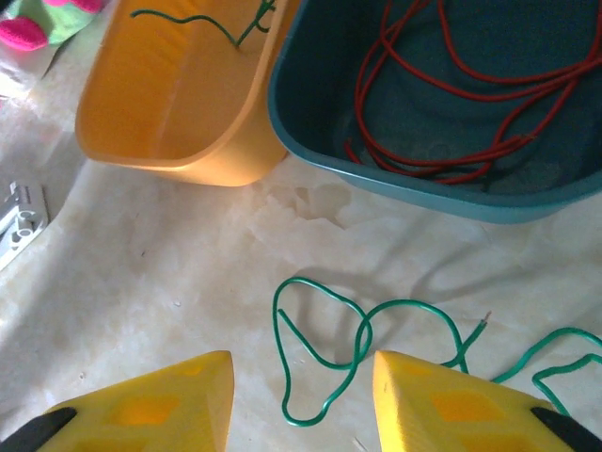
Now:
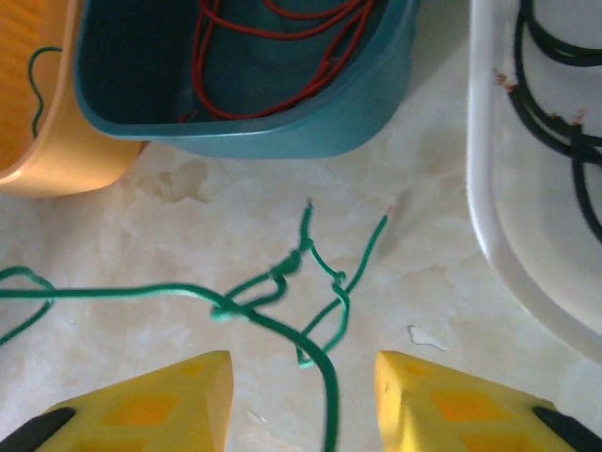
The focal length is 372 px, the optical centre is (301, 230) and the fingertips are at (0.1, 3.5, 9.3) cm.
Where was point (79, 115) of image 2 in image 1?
[268, 128]
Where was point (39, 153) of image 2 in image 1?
[218, 151]
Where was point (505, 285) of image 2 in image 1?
out of view
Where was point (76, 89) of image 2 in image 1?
[270, 102]
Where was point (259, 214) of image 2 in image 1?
[399, 254]
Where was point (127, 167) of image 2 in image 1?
[266, 173]
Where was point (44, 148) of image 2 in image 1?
[223, 148]
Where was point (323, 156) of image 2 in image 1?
[485, 219]
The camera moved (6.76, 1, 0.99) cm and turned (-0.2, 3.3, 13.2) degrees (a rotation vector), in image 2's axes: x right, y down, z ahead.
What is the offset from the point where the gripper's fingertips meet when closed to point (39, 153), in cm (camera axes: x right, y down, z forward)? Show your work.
Match in image 1: (218, 151)
Lens distortion: small
Corrected for the turn = (218, 151) rotated by (0.2, -3.3, -13.2) degrees = (179, 172)
Parallax in x = 179 - 39 = 140 px
Pixels from centre = 179 - 301 = -122 px
Depth = (focal length * move right - pixels from centre * move ahead) / parallax = (372 * 6.76 - (-122) * 0.99) / 140 = (2514.72 - (-120.78)) / 140 = 2635.5 / 140 = 18.8 cm
Right of the camera ~ -13.5 cm
Down from the camera ~ -4.0 cm
Offset = (right, down, depth) - fingertips = (-13.5, -4.0, 18.8) - (0.1, 3.5, 9.3) = (-13.6, -7.5, 9.5) cm
Between the fingers? no
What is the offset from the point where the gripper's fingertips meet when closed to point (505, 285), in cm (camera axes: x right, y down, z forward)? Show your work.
Match in image 1: out of view, so can't triangulate
Estimated depth ~ 13.9 cm
Right of the camera = (x - centre x) * depth / focal length = (505 - 301) * 13.9 / 372 = 7.6 cm
Down from the camera = (y - centre y) * depth / focal length = (285 - 230) * 13.9 / 372 = 2.1 cm
Offset = (right, down, depth) - fingertips = (7.6, 2.1, 13.9) - (0.1, 3.5, 9.3) = (7.5, -1.4, 4.6) cm
Between the fingers? no
